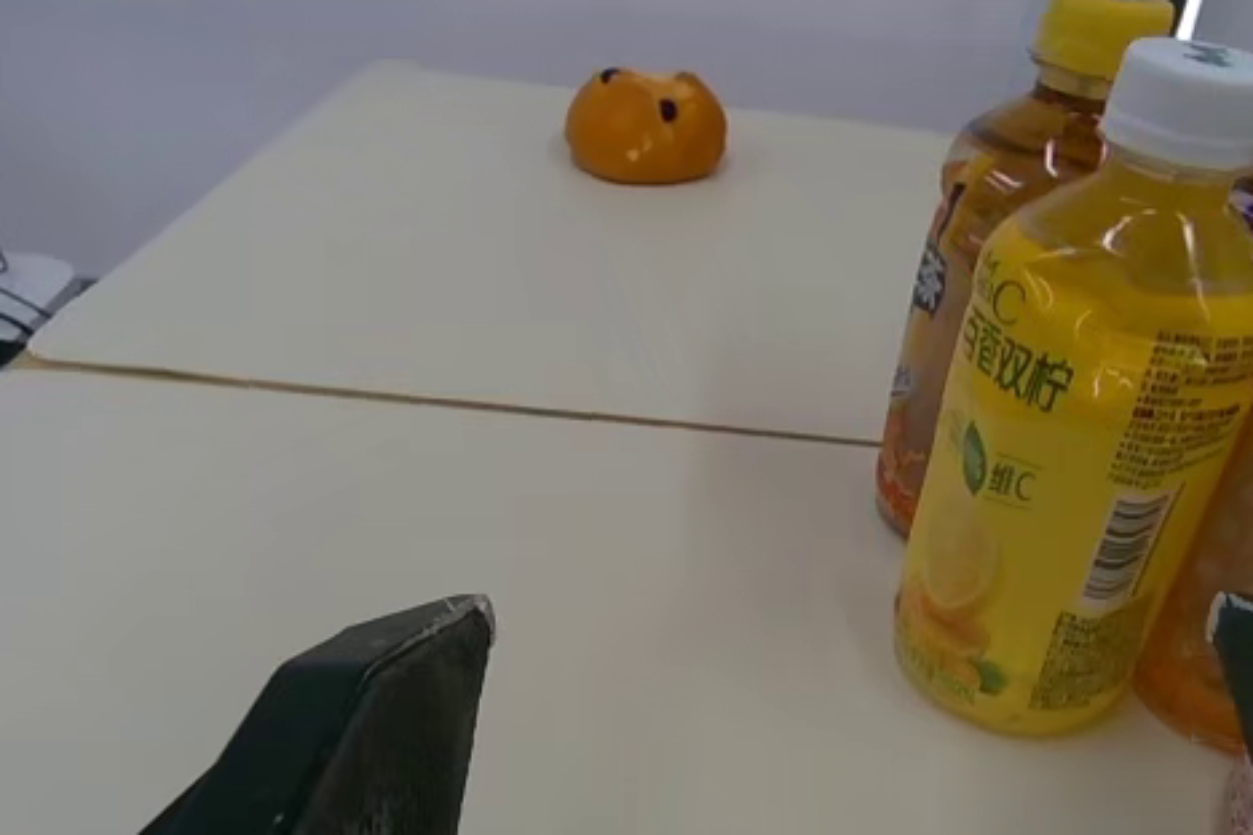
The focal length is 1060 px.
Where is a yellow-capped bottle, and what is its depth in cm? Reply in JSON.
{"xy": [1123, 319], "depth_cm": 19.7}
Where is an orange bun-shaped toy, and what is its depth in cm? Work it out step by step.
Location: (641, 127)
Endpoints: (566, 125), (724, 125)
Apparent span = 724 - 566 = 158 px
Physical span ≈ 8.1 cm
Depth = focal length × physical span / apparent span = 1060 × 8.1 / 158 = 54.3 cm
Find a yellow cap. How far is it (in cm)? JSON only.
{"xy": [1093, 17], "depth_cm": 23.8}
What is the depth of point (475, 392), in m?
0.364
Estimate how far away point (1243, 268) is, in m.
0.199
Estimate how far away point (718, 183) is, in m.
0.555
